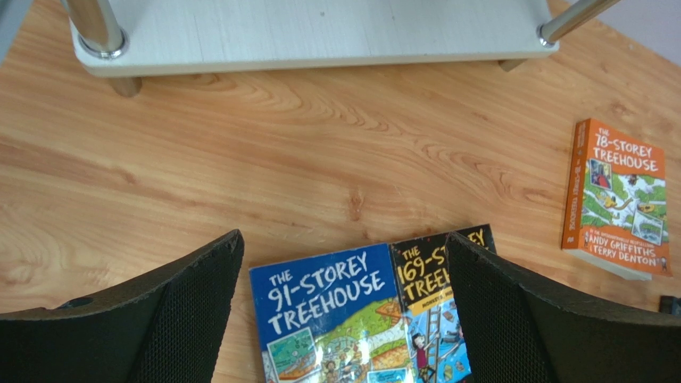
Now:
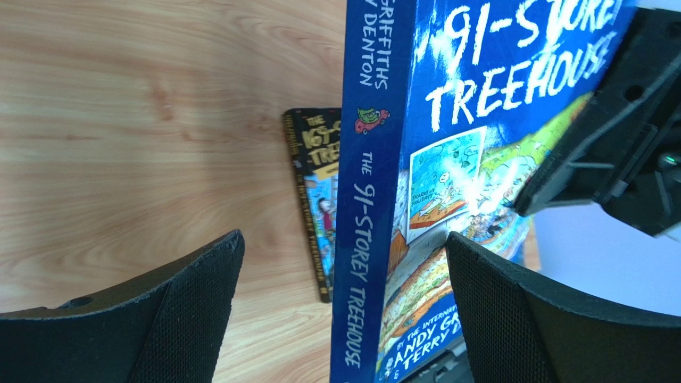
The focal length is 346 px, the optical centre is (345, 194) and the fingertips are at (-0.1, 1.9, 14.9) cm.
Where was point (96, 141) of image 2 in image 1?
[307, 229]
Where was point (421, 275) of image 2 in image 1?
out of view
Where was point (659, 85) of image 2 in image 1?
out of view
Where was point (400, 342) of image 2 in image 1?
out of view
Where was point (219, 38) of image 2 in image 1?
[409, 161]
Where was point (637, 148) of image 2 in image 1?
out of view
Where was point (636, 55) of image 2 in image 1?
out of view
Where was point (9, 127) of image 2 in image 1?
[264, 213]
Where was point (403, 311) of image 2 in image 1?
out of view
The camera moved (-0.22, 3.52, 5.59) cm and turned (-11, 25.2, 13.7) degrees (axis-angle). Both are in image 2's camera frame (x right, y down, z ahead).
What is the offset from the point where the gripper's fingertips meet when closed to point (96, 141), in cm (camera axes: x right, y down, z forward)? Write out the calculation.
In image 1: (307, 229)
Lens distortion: small
Without the rotation = (307, 229) rotated by (11, -25.2, -13.7) degrees = (138, 192)
Parallax in y = 192 - 141 = 51 px
Pixels from centre = 192 - 194 = -2 px
Depth = (focal length × move down - pixels from centre × move ahead) / parallax = (346 × 3.52 - (-2) × 5.59) / 51 = (1217.92 - (-11.18)) / 51 = 1229.1 / 51 = 24.1 cm
Right of the camera ≈ -17.6 cm
Down from the camera ≈ -3.7 cm
From the fingertips = (right, down, depth) - fingertips = (-17.6, -3.7, 24.1) - (-0.1, 1.9, 14.9) = (-17.5, -5.6, 9.2) cm
Between the fingers? no
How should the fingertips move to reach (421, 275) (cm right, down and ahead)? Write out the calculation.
In image 1: out of view, so can't triangulate
Depth by eye ≈ 13.6 cm
Right of the camera = (x - centre x) × depth / focal length = (421 - 345) × 13.6 / 346 = 3.0 cm
Down from the camera = (y - centre y) × depth / focal length = (275 - 194) × 13.6 / 346 = 3.2 cm
From the fingertips = (right, down, depth) - fingertips = (3.0, 3.2, 13.6) - (-0.1, 1.9, 14.9) = (3.1, 1.3, -1.3) cm
Between the fingers? maybe
